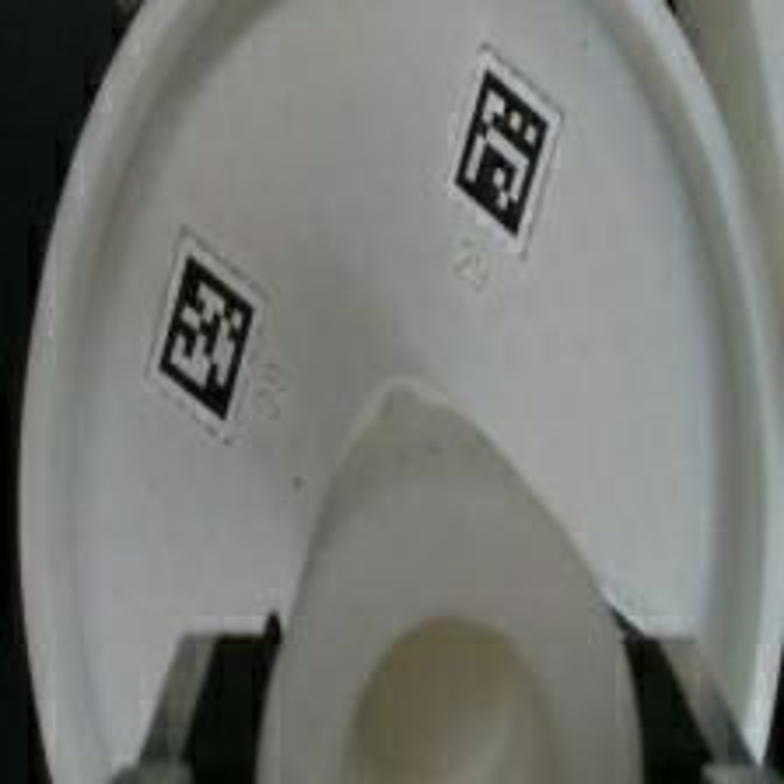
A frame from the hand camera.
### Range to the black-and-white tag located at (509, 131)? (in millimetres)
It's roughly 159 mm from the lens.

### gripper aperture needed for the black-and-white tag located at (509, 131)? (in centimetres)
2.7 cm wide.

